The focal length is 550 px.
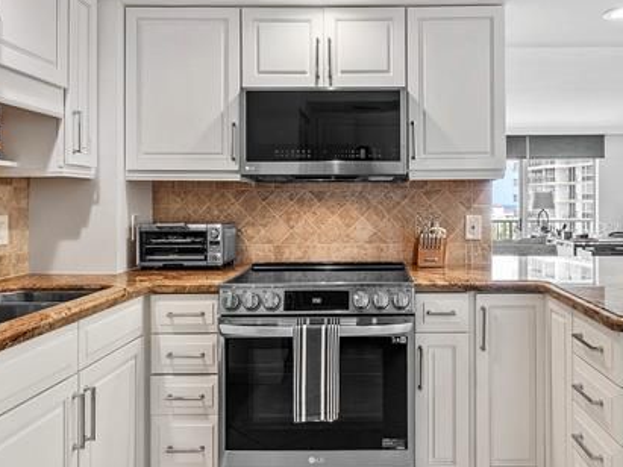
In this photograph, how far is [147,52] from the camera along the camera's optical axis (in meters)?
2.72

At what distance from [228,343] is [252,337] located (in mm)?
108

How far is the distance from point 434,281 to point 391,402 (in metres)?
0.53

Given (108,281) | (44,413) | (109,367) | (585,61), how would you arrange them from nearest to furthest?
(44,413) → (109,367) → (108,281) → (585,61)

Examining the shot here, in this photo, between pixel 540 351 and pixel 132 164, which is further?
pixel 132 164

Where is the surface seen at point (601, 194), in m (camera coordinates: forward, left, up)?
(9.17, -5.19, 0.69)

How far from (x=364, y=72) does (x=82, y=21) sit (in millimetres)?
1264

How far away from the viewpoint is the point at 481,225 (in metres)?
2.87

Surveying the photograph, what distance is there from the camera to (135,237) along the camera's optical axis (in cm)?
287

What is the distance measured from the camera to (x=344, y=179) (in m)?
2.75

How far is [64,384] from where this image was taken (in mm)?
1792

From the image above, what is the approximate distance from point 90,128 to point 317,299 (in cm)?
132

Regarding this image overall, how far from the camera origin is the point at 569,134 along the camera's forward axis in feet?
29.4

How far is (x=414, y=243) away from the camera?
9.49ft

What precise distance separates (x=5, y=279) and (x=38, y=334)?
3.37 ft

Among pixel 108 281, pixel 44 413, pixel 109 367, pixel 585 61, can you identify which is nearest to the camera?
pixel 44 413

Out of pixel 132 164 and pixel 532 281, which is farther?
pixel 132 164

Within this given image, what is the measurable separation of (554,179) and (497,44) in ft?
26.1

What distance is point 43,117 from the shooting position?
2.44m

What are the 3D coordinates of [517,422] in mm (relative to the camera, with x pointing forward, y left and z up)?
(2222, -872, -792)

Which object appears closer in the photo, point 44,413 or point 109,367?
point 44,413

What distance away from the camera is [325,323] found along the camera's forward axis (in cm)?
221

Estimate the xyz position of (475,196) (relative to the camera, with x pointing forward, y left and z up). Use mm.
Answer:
(2881, -901, 203)
